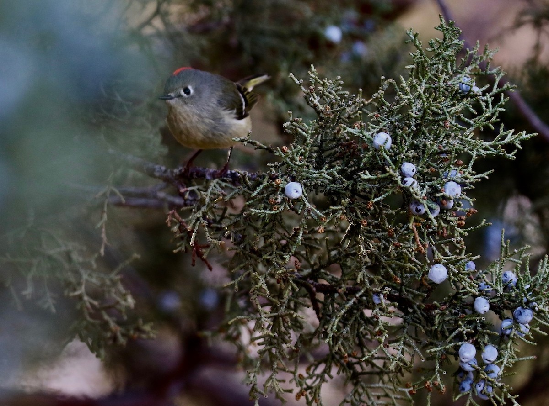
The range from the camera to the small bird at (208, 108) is 39.7 cm.
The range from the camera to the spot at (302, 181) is 30.1 cm.
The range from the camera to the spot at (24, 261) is 36.1 cm.
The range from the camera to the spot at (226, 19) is 48.7 cm.
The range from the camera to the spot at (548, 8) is 49.0 cm.
